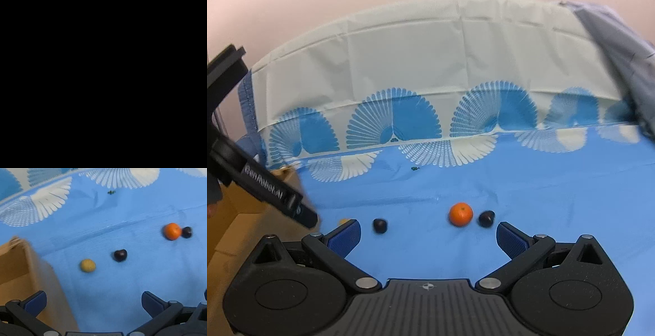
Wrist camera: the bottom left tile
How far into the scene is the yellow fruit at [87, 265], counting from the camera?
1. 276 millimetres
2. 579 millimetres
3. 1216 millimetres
1
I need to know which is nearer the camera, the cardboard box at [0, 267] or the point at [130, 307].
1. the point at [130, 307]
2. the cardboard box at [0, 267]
2
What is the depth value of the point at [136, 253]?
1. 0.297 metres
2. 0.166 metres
1
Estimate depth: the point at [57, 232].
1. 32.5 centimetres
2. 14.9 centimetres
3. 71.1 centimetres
1
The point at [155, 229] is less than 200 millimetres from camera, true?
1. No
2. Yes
1
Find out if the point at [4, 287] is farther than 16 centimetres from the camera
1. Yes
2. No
1
